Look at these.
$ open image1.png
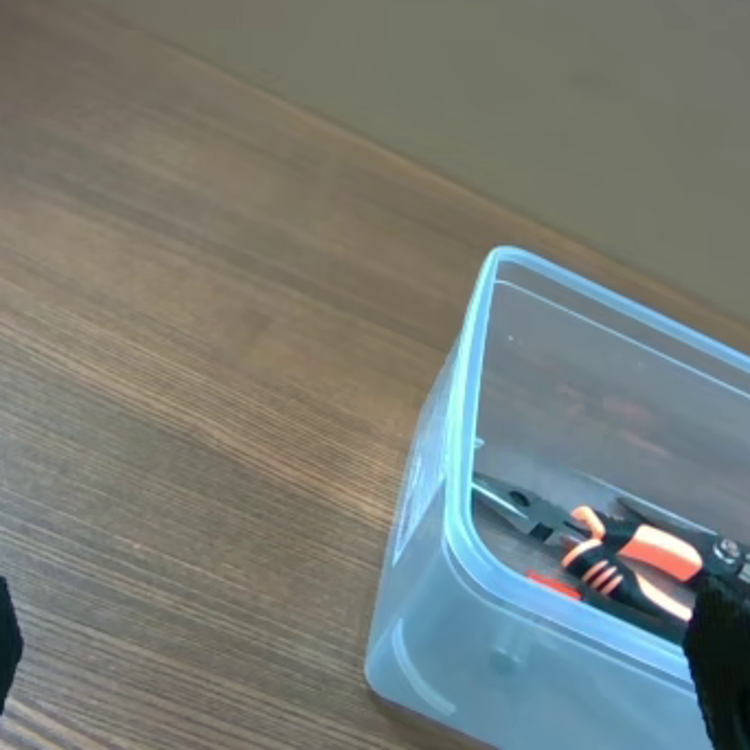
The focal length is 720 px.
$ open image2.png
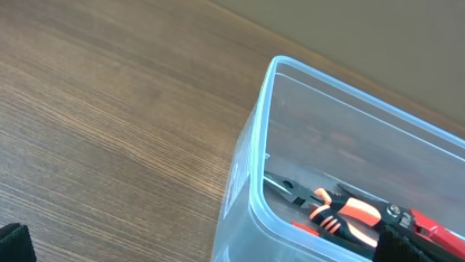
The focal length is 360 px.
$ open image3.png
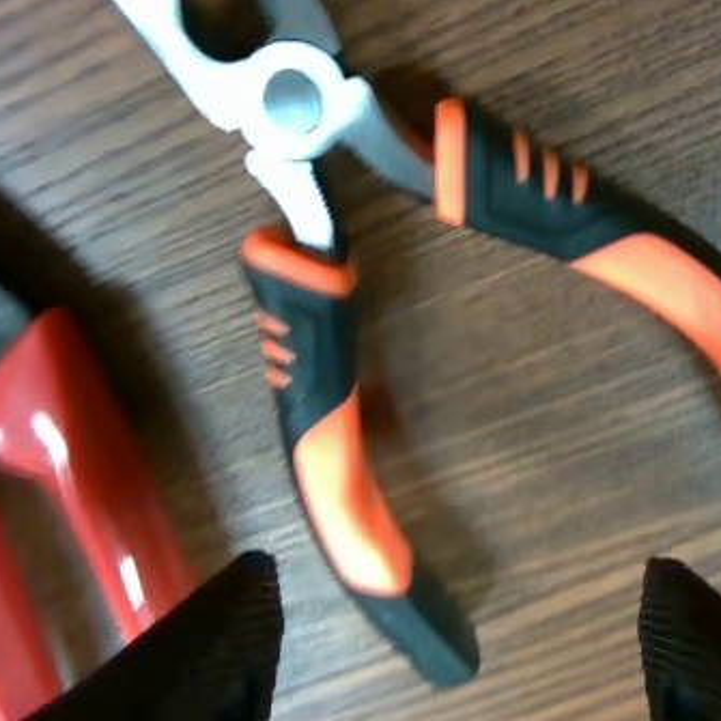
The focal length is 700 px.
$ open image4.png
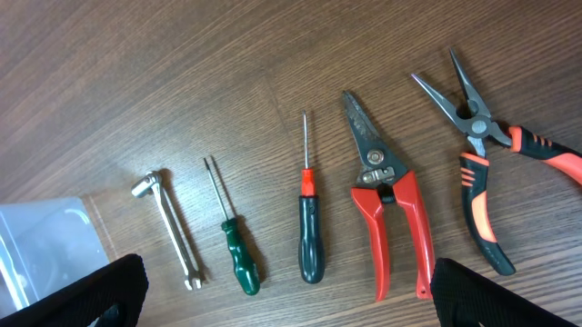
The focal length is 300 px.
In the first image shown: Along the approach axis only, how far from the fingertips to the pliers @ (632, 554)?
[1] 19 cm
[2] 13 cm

1

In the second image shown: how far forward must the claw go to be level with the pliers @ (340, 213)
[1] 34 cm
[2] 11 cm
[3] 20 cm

3

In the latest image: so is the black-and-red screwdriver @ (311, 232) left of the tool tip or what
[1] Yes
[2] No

2

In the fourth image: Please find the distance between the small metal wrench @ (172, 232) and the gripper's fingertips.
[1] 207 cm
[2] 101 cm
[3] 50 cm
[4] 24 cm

4

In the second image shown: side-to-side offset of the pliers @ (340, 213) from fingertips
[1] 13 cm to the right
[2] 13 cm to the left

1

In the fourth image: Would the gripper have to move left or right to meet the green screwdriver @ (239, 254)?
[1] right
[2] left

2

